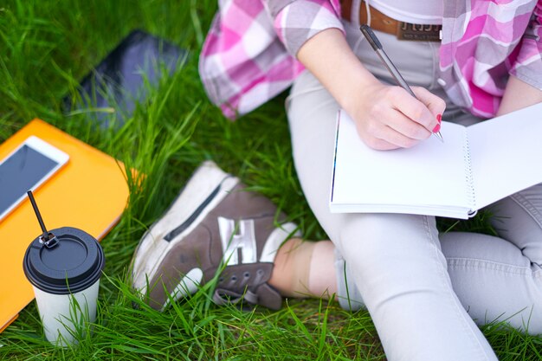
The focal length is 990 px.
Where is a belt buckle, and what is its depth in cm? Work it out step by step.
Pixel: (418, 32)
Edge pixels: (397, 30), (440, 34)
Span in pixels = √((440 - 397)² + (34 - 30)²) = 43 px
Real span ≈ 4.9 cm
Distance from the camera = focal length · real span / span in pixels = 990 · 4.9 / 43 = 112.8 cm
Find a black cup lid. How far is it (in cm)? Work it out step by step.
Pixel: (64, 262)
Edge pixels: (24, 271), (103, 253)
Span in pixels = √((103 - 24)² + (271 - 253)²) = 81 px
Real span ≈ 8.3 cm
Distance from the camera = focal length · real span / span in pixels = 990 · 8.3 / 81 = 101.4 cm
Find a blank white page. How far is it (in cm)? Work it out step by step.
Pixel: (400, 171)
Edge pixels: (336, 170), (464, 173)
Span in pixels = √((464 - 336)² + (173 - 170)²) = 128 px
Real span ≈ 13.7 cm
Distance from the camera = focal length · real span / span in pixels = 990 · 13.7 / 128 = 106.0 cm
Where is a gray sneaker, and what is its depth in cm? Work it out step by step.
Pixel: (212, 244)
Edge pixels: (132, 275), (285, 216)
Span in pixels = √((285 - 132)² + (275 - 216)²) = 164 px
Real span ≈ 19.9 cm
Distance from the camera = focal length · real span / span in pixels = 990 · 19.9 / 164 = 120.1 cm
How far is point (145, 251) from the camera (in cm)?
119.5
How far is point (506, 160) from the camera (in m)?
1.076
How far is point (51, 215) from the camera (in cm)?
120.5
